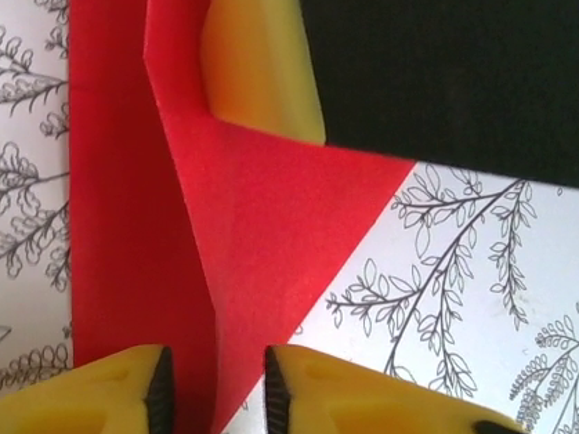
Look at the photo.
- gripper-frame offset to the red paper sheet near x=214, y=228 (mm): 1 left, 13 up and 25 forward
